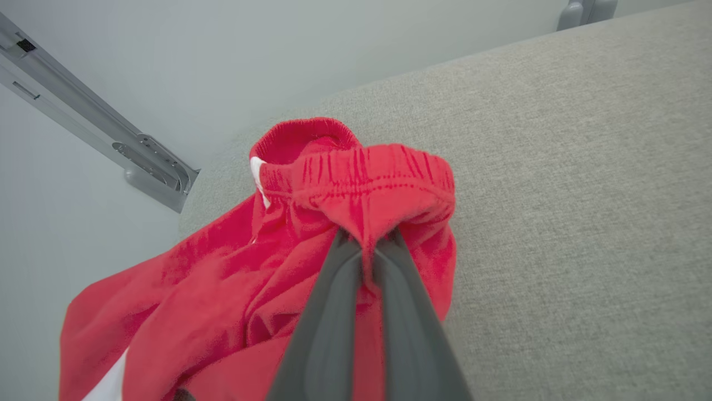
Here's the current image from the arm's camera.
camera-to-rail near 100,127 distance: 511 mm.
3D dist the point at 96,109 to the point at 651,270: 793 mm.
measured depth of the point at 397,126: 243 mm.
the point at 651,270 camera depth: 130 mm.
depth reading for the point at 96,109: 513 mm.
the point at 488,236 → the rail near 100,127 length: 694 mm.
